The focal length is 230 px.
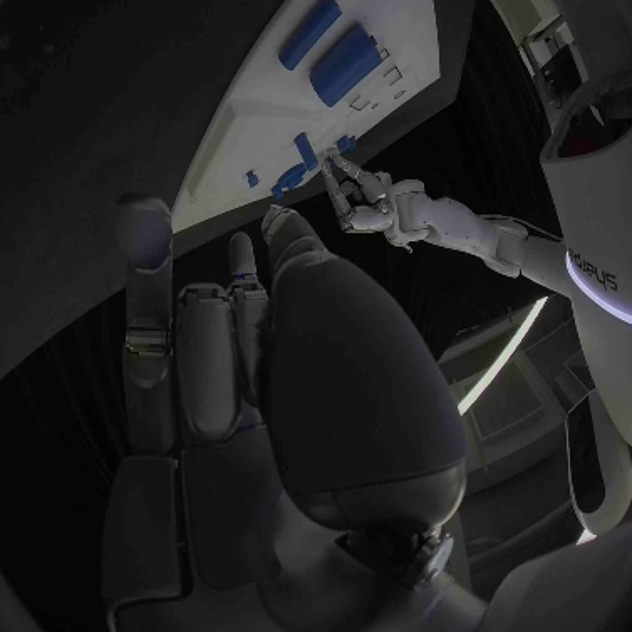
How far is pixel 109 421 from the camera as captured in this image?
682 millimetres

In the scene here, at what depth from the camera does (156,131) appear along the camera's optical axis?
0.367 feet

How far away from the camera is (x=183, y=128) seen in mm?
130

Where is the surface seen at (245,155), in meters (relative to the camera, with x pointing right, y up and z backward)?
(-0.071, 0.132, -0.200)

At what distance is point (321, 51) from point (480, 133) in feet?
4.773

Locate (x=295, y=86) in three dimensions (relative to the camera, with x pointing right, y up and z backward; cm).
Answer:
(-1.5, 16.4, -15.9)

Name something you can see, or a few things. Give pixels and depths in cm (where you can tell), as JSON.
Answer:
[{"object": "white task board", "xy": [327, 72], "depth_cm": 13.8}, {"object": "black table", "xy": [118, 72]}]

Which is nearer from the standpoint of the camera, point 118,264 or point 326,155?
point 118,264

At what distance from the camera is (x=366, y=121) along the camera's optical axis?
0.339m

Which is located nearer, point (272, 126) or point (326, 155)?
point (272, 126)

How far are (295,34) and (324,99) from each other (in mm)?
61

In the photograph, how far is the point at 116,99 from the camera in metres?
0.068

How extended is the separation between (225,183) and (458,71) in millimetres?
509

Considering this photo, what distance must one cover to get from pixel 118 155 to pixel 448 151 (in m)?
1.398

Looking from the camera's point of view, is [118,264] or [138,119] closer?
[138,119]

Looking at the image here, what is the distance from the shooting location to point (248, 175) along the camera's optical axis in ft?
0.798

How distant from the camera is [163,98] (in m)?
0.092

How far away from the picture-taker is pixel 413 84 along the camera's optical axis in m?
0.274
